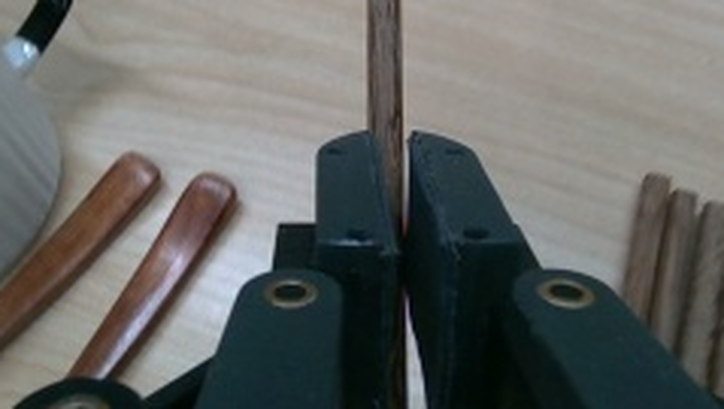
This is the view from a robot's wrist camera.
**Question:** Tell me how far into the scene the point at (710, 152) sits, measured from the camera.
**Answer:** 194 mm or so.

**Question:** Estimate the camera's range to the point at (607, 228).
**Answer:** Approximately 185 mm.

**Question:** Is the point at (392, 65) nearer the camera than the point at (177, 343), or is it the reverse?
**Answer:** I'd say the point at (392, 65).

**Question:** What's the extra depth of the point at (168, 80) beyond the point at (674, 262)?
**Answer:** 50 mm behind.

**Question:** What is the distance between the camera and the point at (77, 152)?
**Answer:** I'd say 209 mm.

